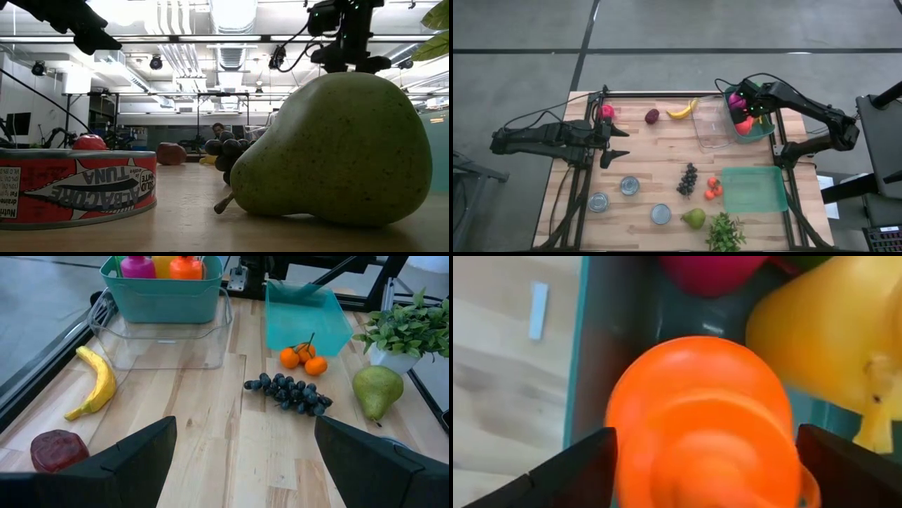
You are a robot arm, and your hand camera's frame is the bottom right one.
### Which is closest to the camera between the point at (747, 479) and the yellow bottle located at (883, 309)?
point at (747, 479)

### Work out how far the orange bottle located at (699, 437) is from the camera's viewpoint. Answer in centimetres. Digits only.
9

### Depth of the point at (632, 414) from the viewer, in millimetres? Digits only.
113

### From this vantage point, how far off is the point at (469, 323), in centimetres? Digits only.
26

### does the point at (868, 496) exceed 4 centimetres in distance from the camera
Yes

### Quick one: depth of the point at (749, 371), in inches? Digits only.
5

